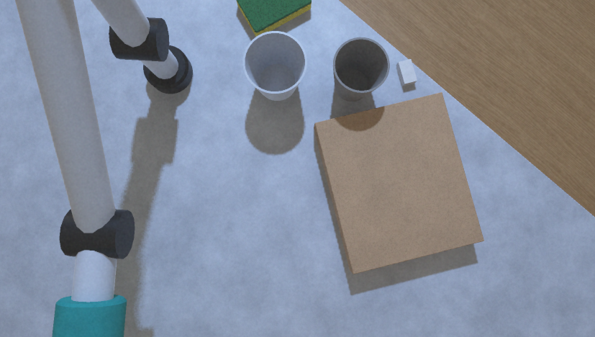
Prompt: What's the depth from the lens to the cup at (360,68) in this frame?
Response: 0.671 m

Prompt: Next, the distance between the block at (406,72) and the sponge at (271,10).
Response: 0.236 m

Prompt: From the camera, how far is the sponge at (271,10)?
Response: 0.662 m

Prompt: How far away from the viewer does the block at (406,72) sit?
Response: 0.668 m

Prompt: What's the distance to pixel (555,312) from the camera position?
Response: 0.650 m

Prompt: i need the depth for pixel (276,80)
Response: 0.675 m

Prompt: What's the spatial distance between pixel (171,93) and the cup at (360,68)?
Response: 0.306 m

